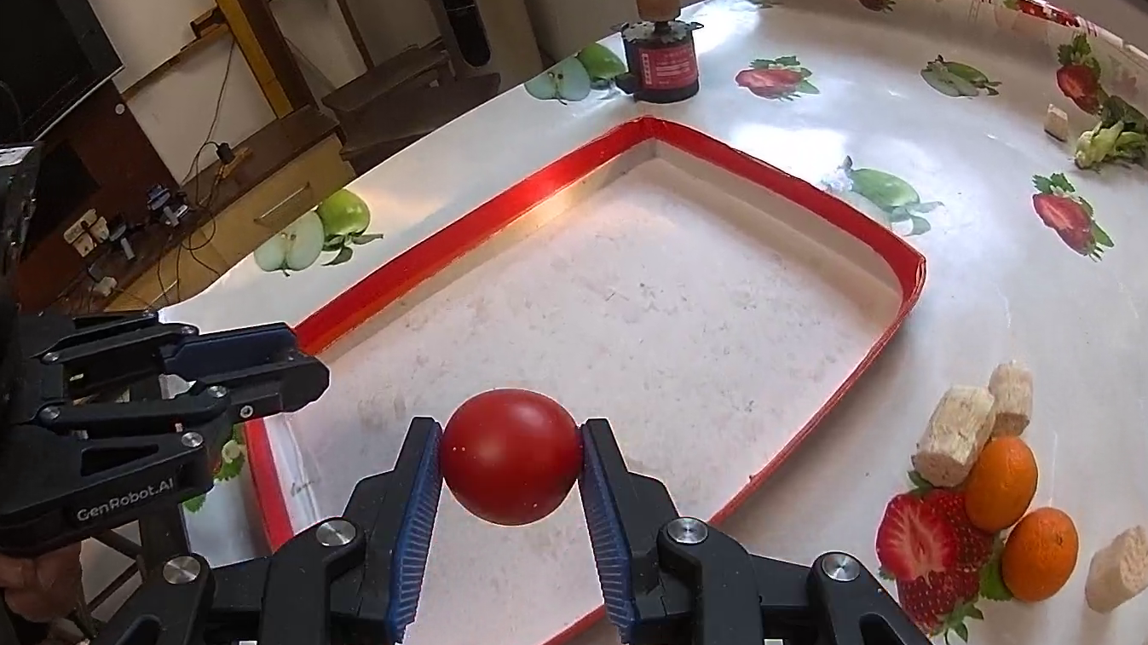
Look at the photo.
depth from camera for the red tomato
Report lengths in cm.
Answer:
10.4
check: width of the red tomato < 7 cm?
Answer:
Yep.
